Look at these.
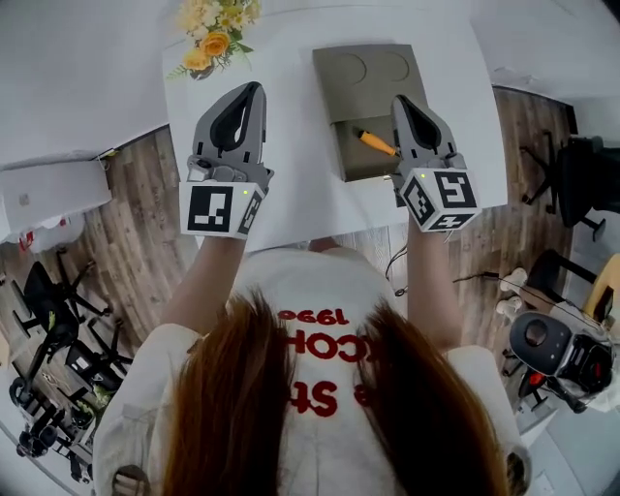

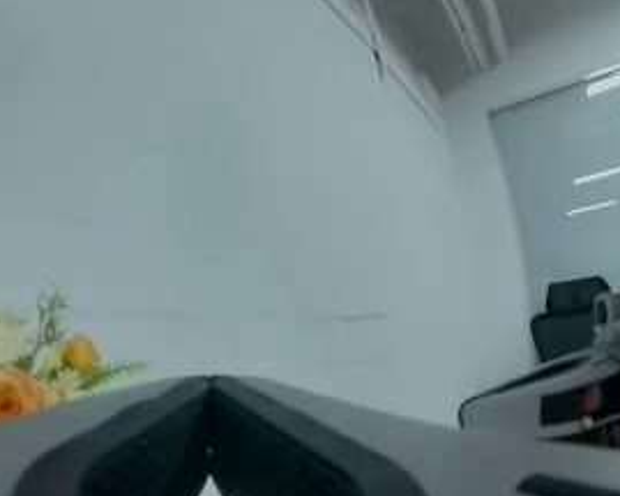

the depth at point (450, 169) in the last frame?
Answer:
roughly 194.0 cm
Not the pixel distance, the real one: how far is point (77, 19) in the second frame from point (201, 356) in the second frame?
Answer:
roughly 48.4 cm
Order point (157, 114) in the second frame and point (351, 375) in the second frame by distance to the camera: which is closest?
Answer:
point (157, 114) in the second frame
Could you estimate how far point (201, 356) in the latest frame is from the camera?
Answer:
roughly 44.3 cm
